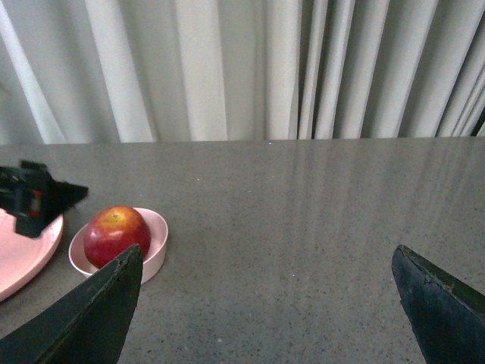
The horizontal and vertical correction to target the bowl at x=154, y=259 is 12 centimeters left and 19 centimeters down.
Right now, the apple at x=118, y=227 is 30 centimeters from the gripper tips.
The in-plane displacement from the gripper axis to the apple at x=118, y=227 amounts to 15 centimeters left and 15 centimeters down.
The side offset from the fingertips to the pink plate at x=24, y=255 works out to 31 centimeters left.
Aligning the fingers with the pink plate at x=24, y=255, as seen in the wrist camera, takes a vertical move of 22 centimeters down.
